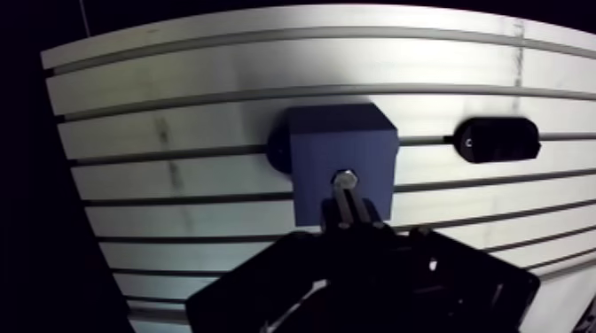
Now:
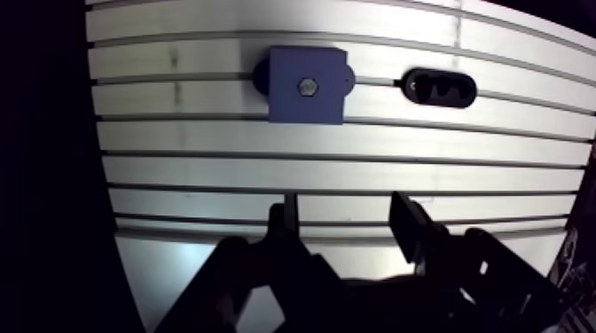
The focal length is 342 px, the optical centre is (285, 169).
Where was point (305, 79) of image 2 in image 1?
[341, 171]
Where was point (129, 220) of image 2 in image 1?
[141, 303]
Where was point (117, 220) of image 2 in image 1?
[129, 302]
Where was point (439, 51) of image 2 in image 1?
[497, 94]
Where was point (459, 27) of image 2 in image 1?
[521, 61]
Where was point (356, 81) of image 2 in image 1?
[399, 143]
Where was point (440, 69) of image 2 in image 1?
[499, 116]
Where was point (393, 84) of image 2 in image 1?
[443, 141]
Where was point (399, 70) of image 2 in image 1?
[451, 123]
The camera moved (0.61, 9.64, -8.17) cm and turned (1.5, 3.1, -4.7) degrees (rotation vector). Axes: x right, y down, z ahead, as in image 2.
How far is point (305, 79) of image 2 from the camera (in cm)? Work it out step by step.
Same point in image 1: (341, 171)
Lens distortion: small
With the camera's turn undone = (341, 171) rotated by (-1.5, -3.1, 4.7) degrees = (321, 184)
Shift in y = 184 - 79 = 105 px
Pixels from centre = 184 - 169 = 15 px
Depth = (focal length * move down - pixels from centre * move ahead) / shift = (342 * 9.64 - 15 * (-8.17)) / 105 = (3296.88 - (-122.55)) / 105 = 3419.43 / 105 = 32.6 cm
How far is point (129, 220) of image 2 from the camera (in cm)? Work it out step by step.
Same point in image 1: (141, 303)
Lens distortion: too large to triangulate
Estimated depth ~ 47.2 cm
